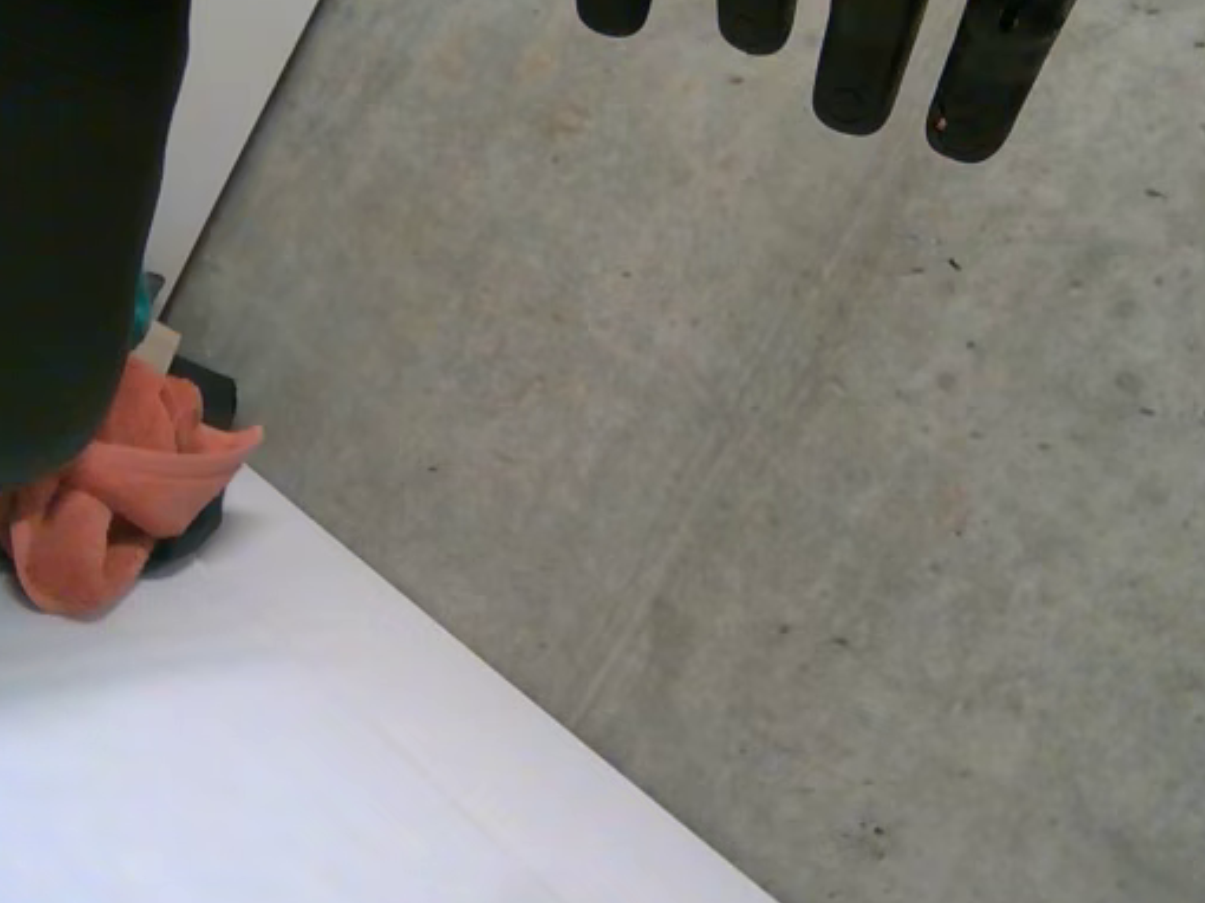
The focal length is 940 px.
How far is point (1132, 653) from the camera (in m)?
0.548
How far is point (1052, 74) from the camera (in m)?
0.616
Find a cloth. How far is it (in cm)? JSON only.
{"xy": [81, 528], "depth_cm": 50.1}
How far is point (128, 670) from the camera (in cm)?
48.1
